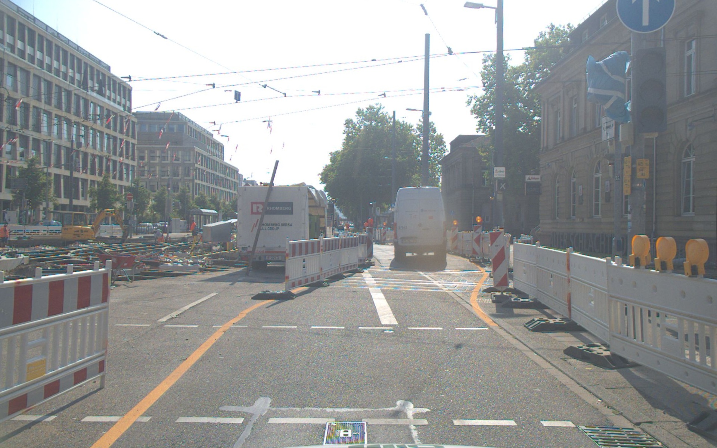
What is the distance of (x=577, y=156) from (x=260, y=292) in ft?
81.9

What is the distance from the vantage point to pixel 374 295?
478 inches

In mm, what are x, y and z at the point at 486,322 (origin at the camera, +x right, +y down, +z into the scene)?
(1814, 1452, 9005)

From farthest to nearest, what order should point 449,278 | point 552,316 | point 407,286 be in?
1. point 449,278
2. point 407,286
3. point 552,316

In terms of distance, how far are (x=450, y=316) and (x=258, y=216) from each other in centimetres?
885

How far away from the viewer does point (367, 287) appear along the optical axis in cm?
1370

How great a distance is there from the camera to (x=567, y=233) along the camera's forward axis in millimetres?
33146

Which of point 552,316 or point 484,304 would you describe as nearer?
point 552,316

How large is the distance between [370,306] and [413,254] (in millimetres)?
12194

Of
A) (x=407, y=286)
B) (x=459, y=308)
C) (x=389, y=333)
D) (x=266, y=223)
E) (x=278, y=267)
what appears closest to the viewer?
(x=389, y=333)

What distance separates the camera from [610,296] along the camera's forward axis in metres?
7.22

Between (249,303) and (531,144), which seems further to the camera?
(531,144)

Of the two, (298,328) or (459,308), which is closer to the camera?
(298,328)

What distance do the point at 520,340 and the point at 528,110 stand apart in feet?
190

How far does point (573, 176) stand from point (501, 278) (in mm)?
24564

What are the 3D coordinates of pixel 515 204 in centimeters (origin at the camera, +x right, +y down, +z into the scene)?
(1780, -183, 7114)

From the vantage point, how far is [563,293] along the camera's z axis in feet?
30.1

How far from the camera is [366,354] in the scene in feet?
22.7

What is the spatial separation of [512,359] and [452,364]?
781 millimetres

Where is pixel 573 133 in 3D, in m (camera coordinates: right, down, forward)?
(11.86, -4.70, 34.19)

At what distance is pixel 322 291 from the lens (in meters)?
12.8

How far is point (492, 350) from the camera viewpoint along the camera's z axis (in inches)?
282

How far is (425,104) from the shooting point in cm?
4021
